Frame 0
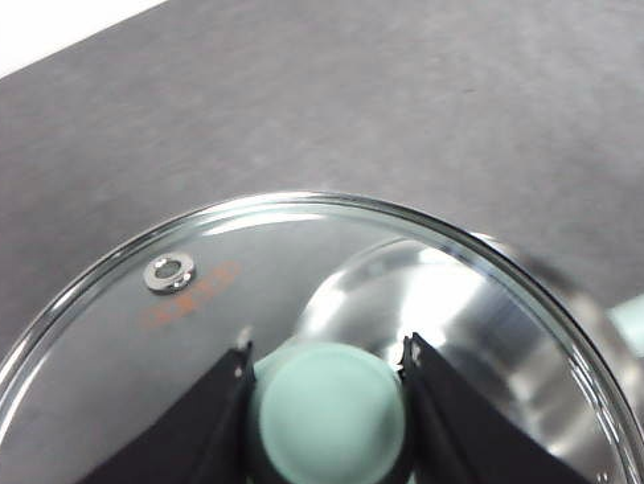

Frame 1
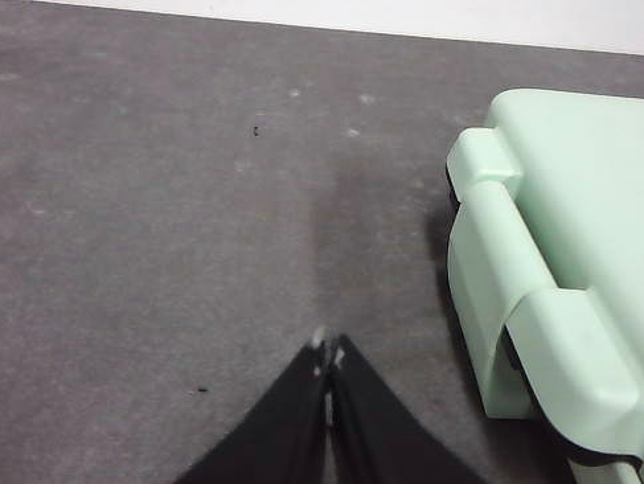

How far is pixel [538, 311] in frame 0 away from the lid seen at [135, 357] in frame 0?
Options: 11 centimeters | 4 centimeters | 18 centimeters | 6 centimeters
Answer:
11 centimeters
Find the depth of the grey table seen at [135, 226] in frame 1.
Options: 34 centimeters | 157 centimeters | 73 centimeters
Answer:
34 centimeters
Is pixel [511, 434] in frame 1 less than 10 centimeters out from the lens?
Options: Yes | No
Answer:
No
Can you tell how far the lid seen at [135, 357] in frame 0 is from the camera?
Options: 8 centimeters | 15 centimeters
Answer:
15 centimeters
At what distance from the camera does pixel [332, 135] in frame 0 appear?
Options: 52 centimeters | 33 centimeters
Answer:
52 centimeters
